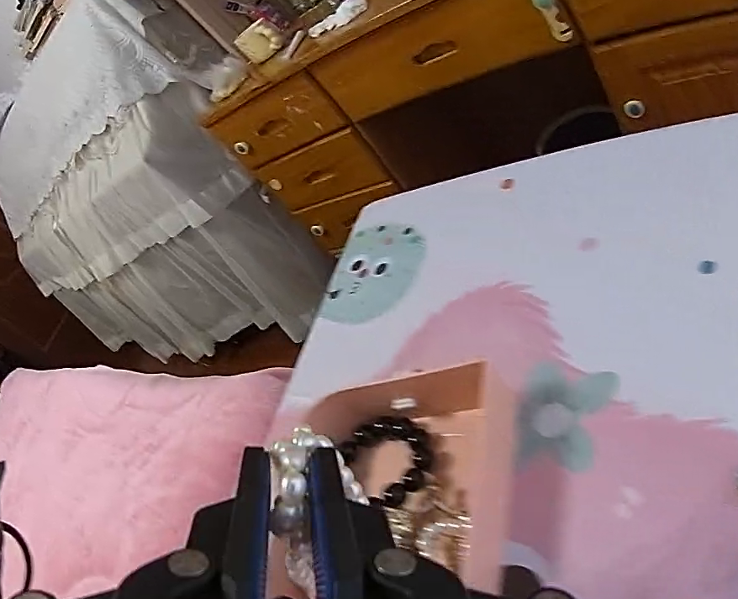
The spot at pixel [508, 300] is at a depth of 0.35 m.
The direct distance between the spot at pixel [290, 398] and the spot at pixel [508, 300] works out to 0.20 m.
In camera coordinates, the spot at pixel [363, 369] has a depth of 0.40 m.
